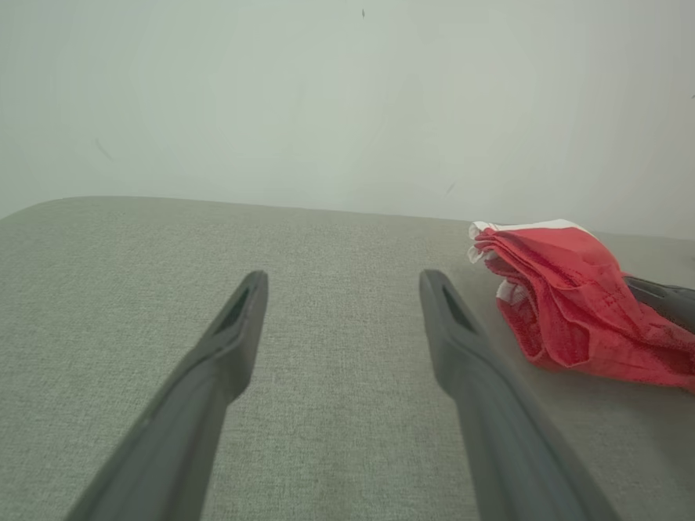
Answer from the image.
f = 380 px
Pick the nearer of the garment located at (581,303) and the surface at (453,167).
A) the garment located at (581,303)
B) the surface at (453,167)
A)

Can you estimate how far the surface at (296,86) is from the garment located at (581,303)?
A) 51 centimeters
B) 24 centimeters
A)

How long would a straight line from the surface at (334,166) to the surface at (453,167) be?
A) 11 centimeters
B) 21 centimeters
B)

